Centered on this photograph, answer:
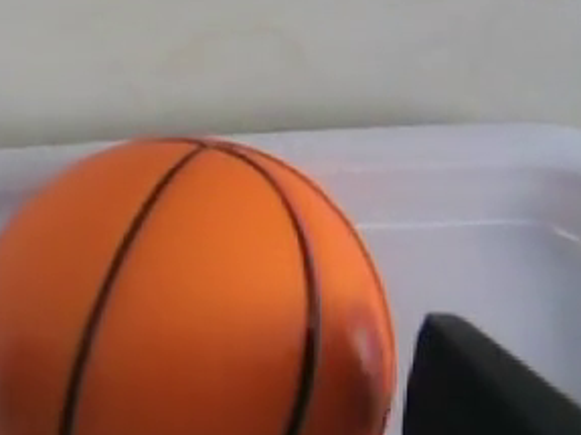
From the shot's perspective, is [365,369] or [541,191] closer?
[365,369]

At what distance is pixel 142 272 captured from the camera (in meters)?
0.115

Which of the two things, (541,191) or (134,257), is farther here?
(541,191)

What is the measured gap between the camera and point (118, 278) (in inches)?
4.51

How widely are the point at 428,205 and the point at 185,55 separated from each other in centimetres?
4.8

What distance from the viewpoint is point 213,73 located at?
170mm

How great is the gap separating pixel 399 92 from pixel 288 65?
0.063 ft

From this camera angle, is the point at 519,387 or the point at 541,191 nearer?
the point at 519,387

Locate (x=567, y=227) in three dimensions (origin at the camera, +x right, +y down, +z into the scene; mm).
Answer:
(44, 1, 171)

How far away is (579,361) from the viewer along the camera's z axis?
0.174m

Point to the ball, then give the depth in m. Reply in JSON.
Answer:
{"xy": [181, 359], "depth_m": 0.113}

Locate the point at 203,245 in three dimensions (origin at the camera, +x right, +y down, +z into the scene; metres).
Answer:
(-0.010, 0.003, 0.116)

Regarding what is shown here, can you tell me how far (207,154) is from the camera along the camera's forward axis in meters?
0.125

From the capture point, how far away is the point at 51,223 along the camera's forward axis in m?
0.120

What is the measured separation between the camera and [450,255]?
0.172 m

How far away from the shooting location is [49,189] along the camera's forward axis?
0.417 ft
